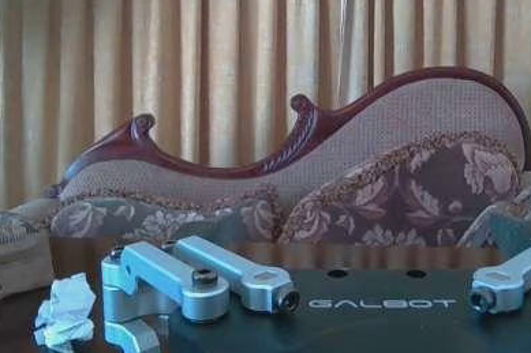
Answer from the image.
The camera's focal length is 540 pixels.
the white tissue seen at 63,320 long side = 6.1 cm
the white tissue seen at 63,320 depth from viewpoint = 41.7 cm
